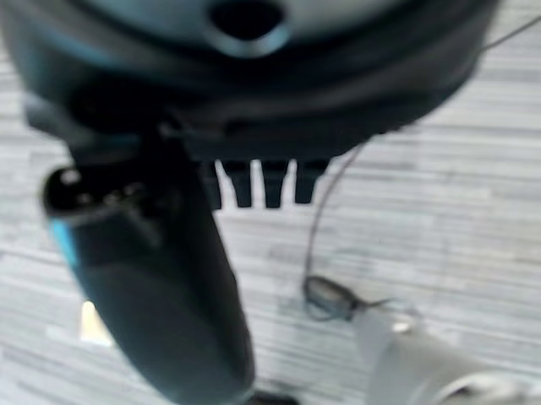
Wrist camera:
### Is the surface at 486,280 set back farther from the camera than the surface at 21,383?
Nope.

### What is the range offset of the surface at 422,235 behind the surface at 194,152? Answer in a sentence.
Compared with the surface at 194,152, the surface at 422,235 is farther from the lens by 516 mm.

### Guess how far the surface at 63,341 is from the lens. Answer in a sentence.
Seen from the camera, the surface at 63,341 lies at a depth of 759 mm.

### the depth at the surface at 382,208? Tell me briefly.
The depth at the surface at 382,208 is 600 mm.

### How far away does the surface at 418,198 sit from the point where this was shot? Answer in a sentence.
The distance between the lens and the surface at 418,198 is 582 mm.

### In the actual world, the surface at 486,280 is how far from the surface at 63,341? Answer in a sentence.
As the crow flies, the surface at 486,280 to the surface at 63,341 is 1129 mm.

